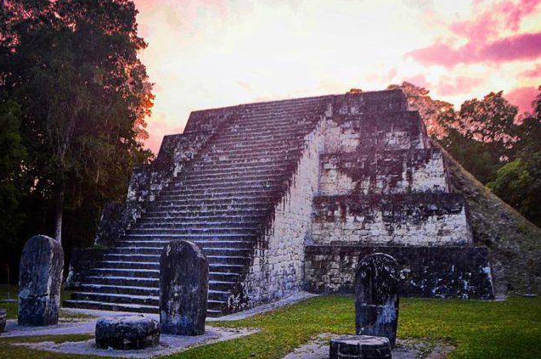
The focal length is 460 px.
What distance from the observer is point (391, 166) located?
14.6 m

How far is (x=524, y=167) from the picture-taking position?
19.7m

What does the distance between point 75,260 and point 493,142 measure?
26400mm

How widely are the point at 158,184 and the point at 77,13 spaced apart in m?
10.2

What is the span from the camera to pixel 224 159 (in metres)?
15.2

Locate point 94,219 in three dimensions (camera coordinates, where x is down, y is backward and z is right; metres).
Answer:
(1.92, -22.27, -8.42)

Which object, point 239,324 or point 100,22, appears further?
point 100,22

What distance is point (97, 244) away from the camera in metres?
14.1

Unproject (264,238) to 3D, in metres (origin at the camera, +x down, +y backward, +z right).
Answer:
(1.41, -11.04, -0.14)

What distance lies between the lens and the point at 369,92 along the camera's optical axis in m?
17.2

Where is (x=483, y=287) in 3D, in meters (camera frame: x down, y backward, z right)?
(2.64, -11.14, 5.22)

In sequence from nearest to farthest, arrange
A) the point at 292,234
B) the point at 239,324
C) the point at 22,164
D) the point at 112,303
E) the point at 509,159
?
1. the point at 239,324
2. the point at 112,303
3. the point at 292,234
4. the point at 22,164
5. the point at 509,159

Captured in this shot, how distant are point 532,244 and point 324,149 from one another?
751cm

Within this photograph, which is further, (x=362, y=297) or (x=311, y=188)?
(x=311, y=188)

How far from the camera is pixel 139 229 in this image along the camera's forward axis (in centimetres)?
1275

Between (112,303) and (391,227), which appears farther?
(391,227)

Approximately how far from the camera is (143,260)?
11.2 metres

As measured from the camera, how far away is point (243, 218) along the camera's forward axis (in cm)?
1182

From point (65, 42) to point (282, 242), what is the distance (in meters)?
12.8

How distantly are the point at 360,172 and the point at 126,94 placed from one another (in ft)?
35.7

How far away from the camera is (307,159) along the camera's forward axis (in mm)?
14398

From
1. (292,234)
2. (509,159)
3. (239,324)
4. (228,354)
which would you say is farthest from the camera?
(509,159)

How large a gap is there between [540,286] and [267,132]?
31.6 ft
